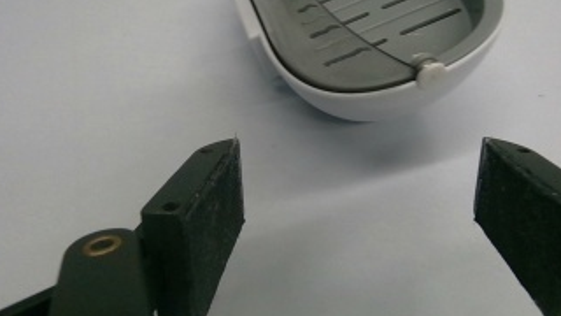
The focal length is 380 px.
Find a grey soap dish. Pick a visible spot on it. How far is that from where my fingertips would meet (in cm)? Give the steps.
Where the fingertips would meet: at (355, 164), depth ≈ 11.2 cm
Grey soap dish: at (370, 6), depth ≈ 15.4 cm
Ahead = object depth - fingertip depth = 15.4 - 11.2 = 4.2 cm
Right of the fingertips ≈ 1.0 cm
Down from the fingertips ≈ -6.1 cm
Straight-line distance = sqrt(ahead^2 + right^2 + down^2) = sqrt(4.2^2 + 1.0^2 + (-6.1)^2) = 7.5 cm
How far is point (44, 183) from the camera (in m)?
0.14
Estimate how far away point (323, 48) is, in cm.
14.0
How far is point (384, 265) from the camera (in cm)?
13.3
